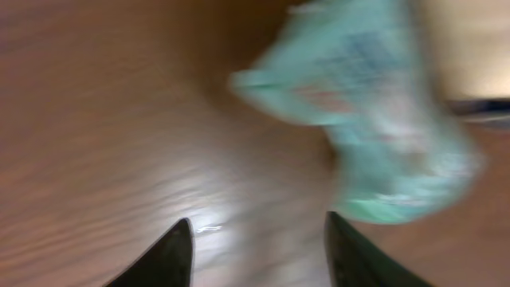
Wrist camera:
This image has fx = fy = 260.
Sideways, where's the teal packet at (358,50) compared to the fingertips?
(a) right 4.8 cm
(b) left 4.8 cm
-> (a)
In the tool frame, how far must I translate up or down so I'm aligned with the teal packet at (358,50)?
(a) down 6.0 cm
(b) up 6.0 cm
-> (b)
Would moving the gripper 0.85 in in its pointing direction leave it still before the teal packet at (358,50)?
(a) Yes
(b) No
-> (a)
